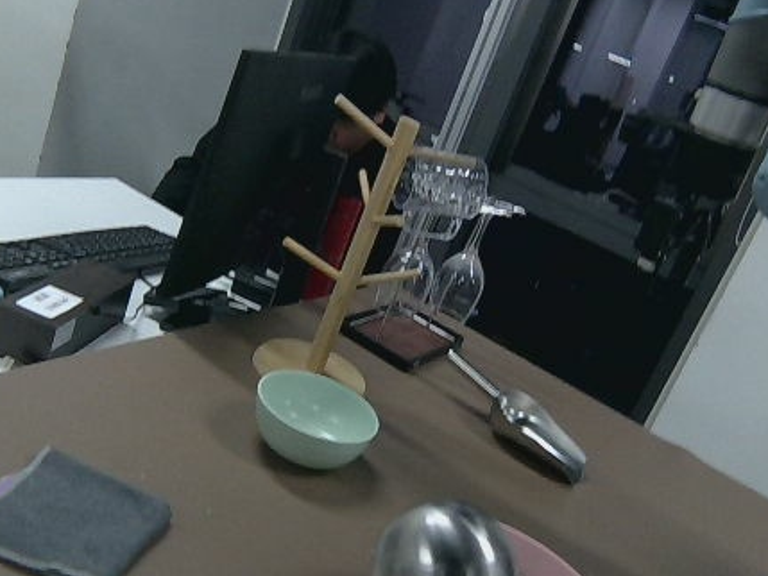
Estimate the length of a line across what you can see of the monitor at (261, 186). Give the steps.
True size ≈ 32.7 cm
Opposite edges: (237, 269), (302, 51)
Apparent size = √((302 - 237)² + (269 - 51)²) = 227 px
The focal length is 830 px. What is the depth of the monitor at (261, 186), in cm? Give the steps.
Distance from the camera = focal length · true size / apparent size = 830 · 32.7 / 227 = 119.6 cm
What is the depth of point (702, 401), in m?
2.47
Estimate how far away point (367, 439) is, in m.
0.84
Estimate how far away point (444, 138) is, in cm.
140.5
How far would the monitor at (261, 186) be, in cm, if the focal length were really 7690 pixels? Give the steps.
Distance from the camera = focal length · true size / apparent size = 7690 · 32.7 / 227 = 1107.8 cm
